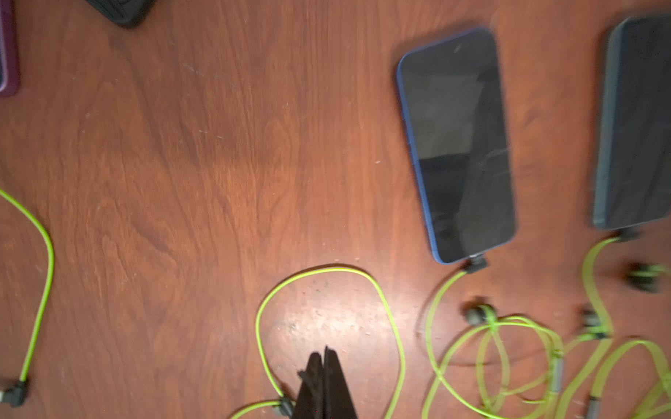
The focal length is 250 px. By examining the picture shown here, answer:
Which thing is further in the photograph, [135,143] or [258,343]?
[258,343]

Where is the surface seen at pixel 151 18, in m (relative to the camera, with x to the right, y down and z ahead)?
(-0.117, -0.113, 0.154)

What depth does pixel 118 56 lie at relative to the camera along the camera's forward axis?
6.07 inches

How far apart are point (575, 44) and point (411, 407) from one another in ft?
1.014

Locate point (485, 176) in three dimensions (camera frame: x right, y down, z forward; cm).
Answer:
(11.7, -2.4, 19.7)

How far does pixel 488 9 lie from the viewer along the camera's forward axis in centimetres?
18.4

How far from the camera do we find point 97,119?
157mm

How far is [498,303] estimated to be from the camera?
221mm

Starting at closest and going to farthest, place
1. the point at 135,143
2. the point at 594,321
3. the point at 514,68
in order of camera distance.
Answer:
the point at 135,143, the point at 514,68, the point at 594,321

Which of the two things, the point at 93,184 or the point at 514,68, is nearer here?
the point at 93,184

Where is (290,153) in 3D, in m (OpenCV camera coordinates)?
(-0.033, -0.037, 0.177)

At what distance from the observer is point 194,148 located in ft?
0.551

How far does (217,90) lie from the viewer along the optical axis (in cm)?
16.5

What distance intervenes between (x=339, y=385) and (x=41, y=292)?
238 millimetres

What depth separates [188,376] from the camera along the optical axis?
0.193 m

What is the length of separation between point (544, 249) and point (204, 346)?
0.976ft

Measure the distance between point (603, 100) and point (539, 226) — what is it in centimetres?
10.1

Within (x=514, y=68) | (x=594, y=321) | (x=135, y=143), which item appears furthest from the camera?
(x=594, y=321)

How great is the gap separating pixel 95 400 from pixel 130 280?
0.348ft

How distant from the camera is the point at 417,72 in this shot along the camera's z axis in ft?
0.583

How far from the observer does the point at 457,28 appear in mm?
182

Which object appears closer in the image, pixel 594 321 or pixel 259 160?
pixel 259 160
